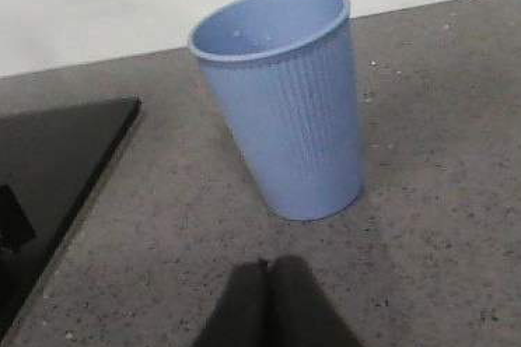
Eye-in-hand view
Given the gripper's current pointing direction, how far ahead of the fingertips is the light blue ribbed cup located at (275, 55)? Close to 188 mm.
